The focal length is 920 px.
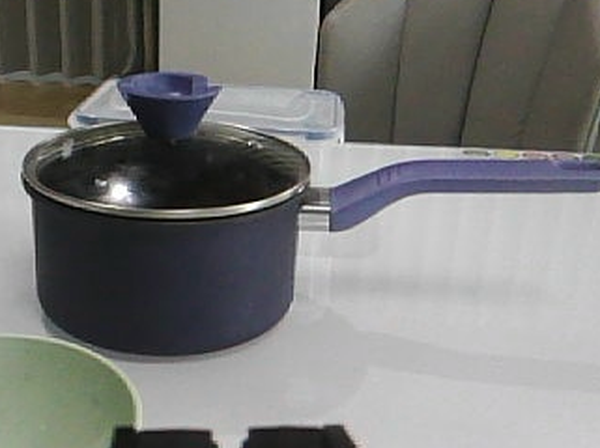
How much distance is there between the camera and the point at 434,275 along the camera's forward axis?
0.656 metres

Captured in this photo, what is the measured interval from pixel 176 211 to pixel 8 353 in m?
0.118

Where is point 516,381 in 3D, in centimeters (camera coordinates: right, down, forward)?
(12.1, 8.9, 53.2)

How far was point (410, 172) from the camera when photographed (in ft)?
1.823

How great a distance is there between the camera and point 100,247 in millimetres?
491

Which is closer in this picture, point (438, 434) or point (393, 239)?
point (438, 434)

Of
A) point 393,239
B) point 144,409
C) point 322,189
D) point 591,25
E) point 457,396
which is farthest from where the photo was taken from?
point 591,25

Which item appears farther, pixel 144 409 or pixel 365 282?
pixel 365 282

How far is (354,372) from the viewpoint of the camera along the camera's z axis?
0.525 meters

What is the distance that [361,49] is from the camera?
1638mm

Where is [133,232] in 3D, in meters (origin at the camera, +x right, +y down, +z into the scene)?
(-0.088, 0.004, 0.483)

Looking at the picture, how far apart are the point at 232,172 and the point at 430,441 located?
0.613 ft

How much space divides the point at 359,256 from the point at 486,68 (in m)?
1.043

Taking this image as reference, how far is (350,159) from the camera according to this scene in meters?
0.877

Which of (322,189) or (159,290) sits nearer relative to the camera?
(159,290)

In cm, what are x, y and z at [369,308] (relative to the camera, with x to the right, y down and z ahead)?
(4.4, 5.5, 59.9)

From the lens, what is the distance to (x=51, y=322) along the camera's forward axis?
1.802 feet

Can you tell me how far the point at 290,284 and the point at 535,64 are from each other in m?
1.105

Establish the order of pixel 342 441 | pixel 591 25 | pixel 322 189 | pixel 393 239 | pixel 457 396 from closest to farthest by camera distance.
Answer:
pixel 342 441, pixel 457 396, pixel 322 189, pixel 393 239, pixel 591 25

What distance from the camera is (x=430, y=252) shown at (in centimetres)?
69.4

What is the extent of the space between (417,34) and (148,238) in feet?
4.112

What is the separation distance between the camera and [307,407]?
487mm

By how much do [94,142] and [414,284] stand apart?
0.238m
